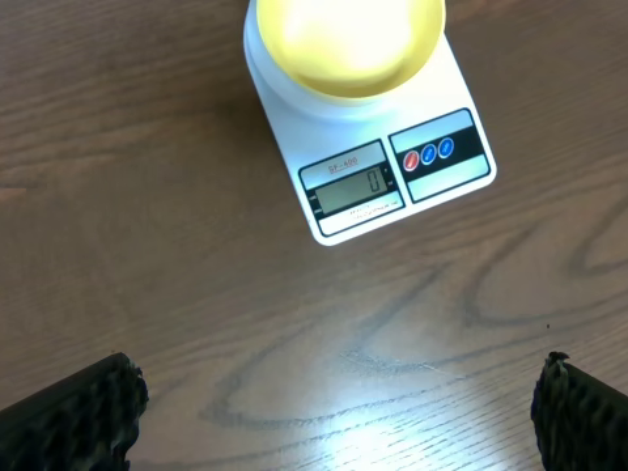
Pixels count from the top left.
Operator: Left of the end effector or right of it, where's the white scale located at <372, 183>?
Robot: right
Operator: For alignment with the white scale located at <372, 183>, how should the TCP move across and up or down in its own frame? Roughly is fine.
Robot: 2cm to the right, then 3cm down
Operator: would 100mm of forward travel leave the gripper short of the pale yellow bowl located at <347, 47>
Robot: yes
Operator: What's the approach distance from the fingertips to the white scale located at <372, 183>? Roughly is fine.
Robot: approx. 24cm
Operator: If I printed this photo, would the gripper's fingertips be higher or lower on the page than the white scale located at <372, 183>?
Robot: lower
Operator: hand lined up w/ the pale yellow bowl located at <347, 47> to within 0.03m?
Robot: no
